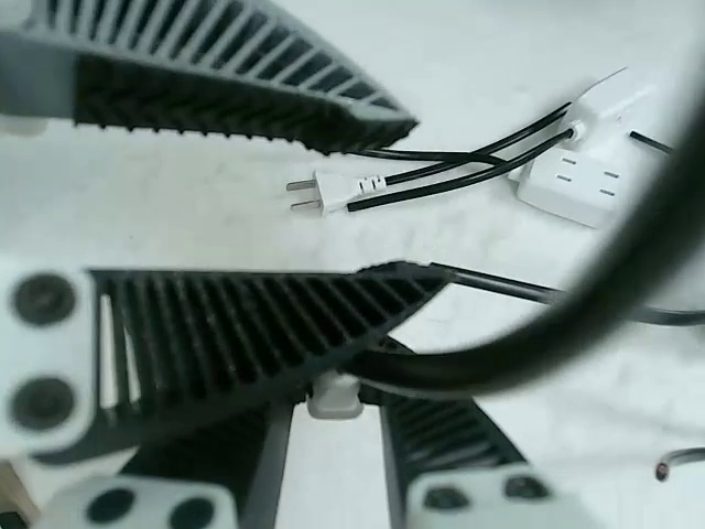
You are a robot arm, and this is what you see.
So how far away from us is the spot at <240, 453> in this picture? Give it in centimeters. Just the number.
9
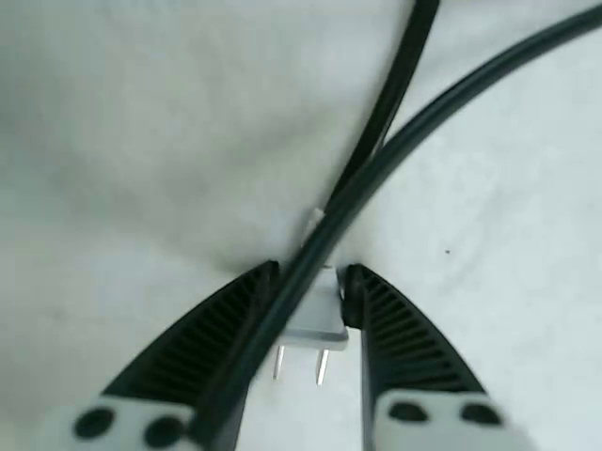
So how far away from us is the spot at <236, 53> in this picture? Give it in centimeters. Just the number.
10
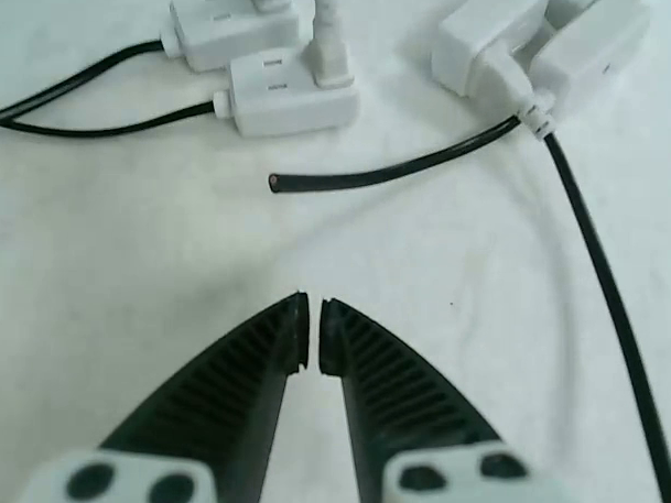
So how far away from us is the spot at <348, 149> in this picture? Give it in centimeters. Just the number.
20
